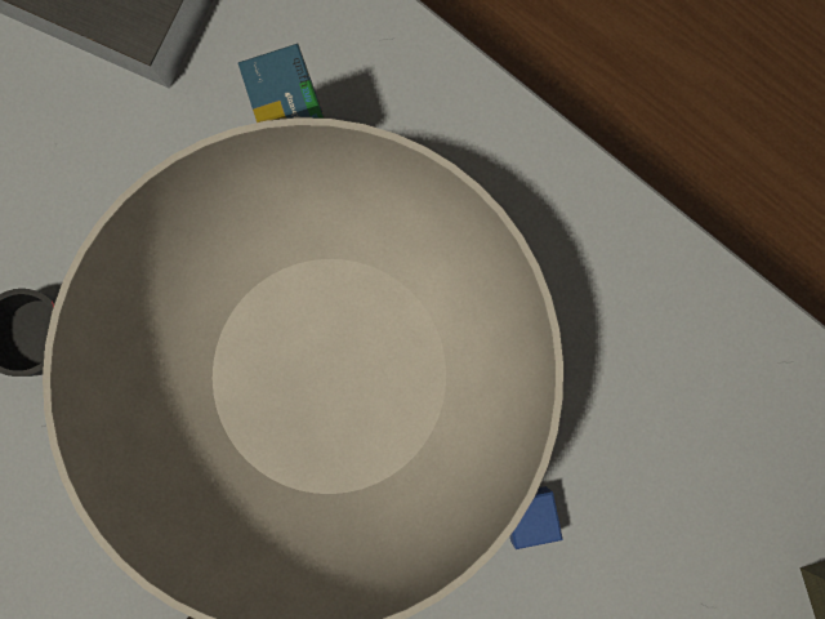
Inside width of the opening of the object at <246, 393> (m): 0.183
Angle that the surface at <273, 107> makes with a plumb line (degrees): 90
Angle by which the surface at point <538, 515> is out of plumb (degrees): 90
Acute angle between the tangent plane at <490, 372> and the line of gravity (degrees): 38
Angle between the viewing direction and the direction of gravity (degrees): 5
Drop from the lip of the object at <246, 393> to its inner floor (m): 0.086
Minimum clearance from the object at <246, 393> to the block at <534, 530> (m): 0.023
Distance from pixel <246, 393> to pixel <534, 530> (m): 0.145
